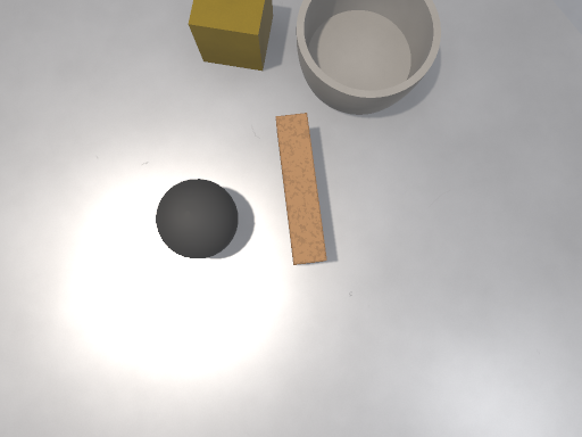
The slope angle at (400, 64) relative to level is 0°.
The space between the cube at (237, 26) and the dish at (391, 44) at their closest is 2 centimetres.
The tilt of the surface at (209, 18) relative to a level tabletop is 0°.
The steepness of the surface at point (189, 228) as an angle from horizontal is 20°.
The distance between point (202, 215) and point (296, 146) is 8 centimetres.
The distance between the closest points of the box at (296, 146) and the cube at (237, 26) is 5 centimetres.
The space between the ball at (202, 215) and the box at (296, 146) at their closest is 3 centimetres.
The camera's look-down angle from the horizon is 83°.
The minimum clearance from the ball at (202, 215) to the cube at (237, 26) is 10 centimetres.
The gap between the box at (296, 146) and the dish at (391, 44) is 2 centimetres.
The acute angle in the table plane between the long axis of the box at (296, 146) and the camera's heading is 9°.
